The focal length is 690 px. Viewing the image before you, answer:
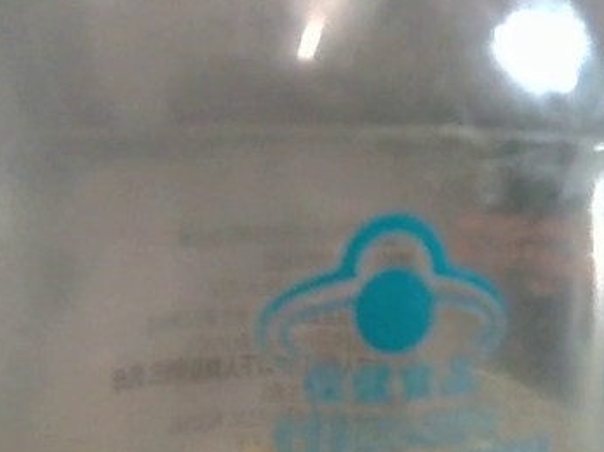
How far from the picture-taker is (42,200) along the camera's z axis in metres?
0.05

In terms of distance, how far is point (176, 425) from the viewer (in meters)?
0.05

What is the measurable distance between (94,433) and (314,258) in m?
0.02

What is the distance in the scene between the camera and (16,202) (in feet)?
0.17

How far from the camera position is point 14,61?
5.4cm

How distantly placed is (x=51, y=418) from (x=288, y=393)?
0.02 m

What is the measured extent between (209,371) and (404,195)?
0.02 metres

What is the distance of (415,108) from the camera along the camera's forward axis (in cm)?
5.6

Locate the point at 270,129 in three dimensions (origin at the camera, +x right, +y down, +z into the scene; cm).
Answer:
(-0.2, -0.7, 5.3)

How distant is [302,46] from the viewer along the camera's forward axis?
5.5 cm

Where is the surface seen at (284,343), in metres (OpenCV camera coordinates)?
(-0.001, 0.009, 0.049)

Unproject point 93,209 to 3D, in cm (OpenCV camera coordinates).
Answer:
(-1.6, -0.1, 5.0)

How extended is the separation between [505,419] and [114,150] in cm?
3.6

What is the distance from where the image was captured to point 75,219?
5.0cm

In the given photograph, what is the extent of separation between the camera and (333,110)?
0.05 m

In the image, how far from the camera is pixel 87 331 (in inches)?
1.92

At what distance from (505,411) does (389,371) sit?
0.40 inches
